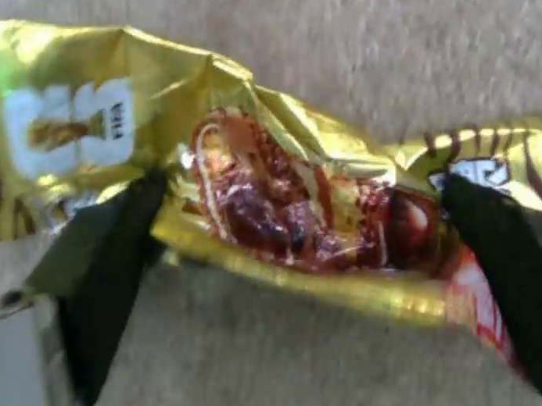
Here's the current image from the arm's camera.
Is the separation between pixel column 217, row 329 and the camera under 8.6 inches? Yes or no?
yes
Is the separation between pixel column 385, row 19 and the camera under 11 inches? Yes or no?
yes
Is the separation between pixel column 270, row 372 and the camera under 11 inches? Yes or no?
yes
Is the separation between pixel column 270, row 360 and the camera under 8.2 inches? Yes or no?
yes
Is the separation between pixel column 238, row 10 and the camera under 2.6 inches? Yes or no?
no
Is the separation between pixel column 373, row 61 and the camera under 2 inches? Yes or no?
no
